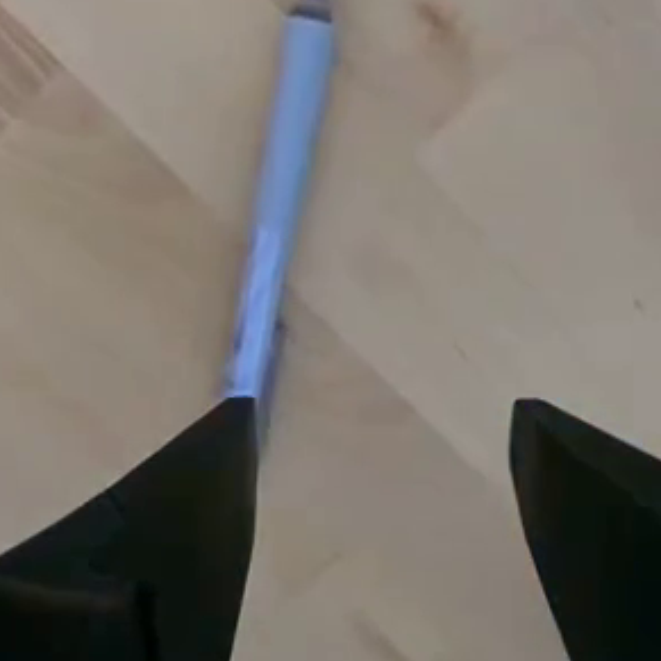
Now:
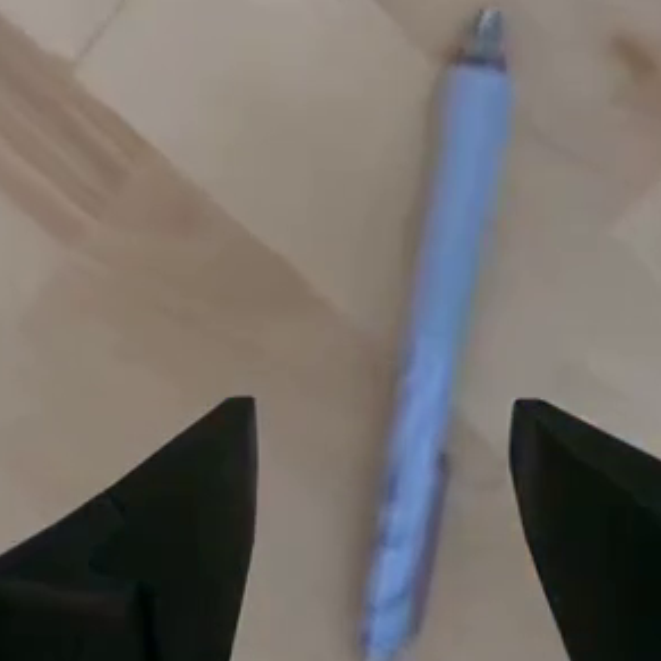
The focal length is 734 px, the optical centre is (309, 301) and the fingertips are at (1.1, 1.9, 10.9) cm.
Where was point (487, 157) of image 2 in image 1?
[313, 87]
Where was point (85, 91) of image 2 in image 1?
[8, 15]
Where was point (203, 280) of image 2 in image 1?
[95, 170]
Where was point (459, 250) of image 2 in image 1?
[290, 158]
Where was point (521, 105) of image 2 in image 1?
[344, 48]
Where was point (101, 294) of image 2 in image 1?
[15, 179]
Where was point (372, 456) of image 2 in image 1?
[223, 317]
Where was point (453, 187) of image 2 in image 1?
[287, 109]
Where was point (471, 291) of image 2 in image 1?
[300, 191]
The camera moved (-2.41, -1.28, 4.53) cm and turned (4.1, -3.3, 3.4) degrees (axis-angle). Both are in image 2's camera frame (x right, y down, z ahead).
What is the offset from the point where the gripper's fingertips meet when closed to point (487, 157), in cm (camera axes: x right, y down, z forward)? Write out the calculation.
Match in image 1: (313, 87)
Lens distortion: small
Corrected for the turn = (313, 87) rotated by (-4.1, 3.3, -3.4) degrees = (344, 142)
Shift in x = 344 - 487 = -143 px
Pixels from centre = 344 - 309 = 35 px
Depth = (focal length * move right - pixels from centre * move ahead) / shift = (734 * (-2.41) - 35 * 4.53) / (-143) = (-1768.94 - 158.55) / (-143) = -1927.49 / (-143) = 13.5 cm
Right of the camera = (x - centre x) * depth / focal length = (487 - 309) * 13.5 / 734 = 3.3 cm
Down from the camera = (y - centre y) * depth / focal length = (157 - 301) * 13.5 / 734 = -2.6 cm
Offset = (right, down, depth) - fingertips = (3.3, -2.6, 13.5) - (1.1, 1.9, 10.9) = (2.2, -4.5, 2.6) cm
Between the fingers? no
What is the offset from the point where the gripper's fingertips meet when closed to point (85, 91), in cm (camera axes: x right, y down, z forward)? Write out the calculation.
Match in image 1: (8, 15)
Lens distortion: small, but the point shifts too little to triangulate reliably
Depth by eye ~ 14.0 cm
Right of the camera = (x - centre x) * depth / focal length = (85 - 309) * 14.0 / 734 = -4.3 cm
Down from the camera = (y - centre y) * depth / focal length = (91 - 301) * 14.0 / 734 = -4.0 cm
Offset = (right, down, depth) - fingertips = (-4.3, -4.0, 14.0) - (1.1, 1.9, 10.9) = (-5.4, -5.9, 3.1) cm
Between the fingers? no
